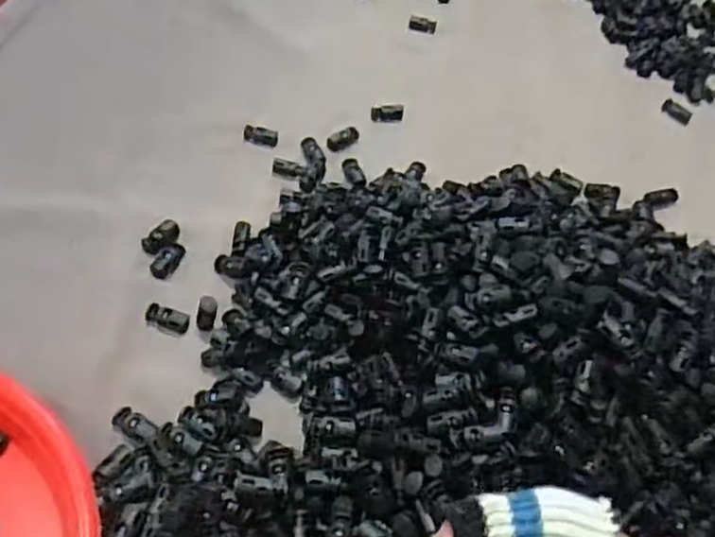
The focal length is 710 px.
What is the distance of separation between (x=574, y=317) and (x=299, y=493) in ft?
0.61

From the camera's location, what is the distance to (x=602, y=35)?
28.51 inches

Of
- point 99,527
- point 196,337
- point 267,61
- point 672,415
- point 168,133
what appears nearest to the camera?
point 99,527

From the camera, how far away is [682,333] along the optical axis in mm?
424

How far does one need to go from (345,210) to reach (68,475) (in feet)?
0.81

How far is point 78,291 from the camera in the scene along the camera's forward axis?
47.2 cm

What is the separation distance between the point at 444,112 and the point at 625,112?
0.17 metres

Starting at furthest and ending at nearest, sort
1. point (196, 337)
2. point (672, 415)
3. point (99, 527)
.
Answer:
point (196, 337) > point (672, 415) > point (99, 527)

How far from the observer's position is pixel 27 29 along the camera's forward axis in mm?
651

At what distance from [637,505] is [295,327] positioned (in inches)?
8.74

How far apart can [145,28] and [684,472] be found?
1.934ft

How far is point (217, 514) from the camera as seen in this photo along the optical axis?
0.37 m

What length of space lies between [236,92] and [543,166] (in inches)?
10.64

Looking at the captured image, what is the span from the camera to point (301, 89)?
632mm

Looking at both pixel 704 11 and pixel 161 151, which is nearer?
pixel 161 151

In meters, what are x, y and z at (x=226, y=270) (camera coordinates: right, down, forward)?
(-0.089, 0.002, 0.482)

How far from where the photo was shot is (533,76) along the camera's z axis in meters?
0.67

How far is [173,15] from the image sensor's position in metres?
0.69

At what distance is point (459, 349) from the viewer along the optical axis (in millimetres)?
404

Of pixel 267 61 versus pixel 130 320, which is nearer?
pixel 130 320

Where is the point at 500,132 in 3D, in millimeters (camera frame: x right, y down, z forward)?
(123, -117, 613)

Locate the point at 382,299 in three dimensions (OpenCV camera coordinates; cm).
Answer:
(1.6, 2.0, 45.9)

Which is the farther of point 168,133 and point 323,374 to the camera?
point 168,133
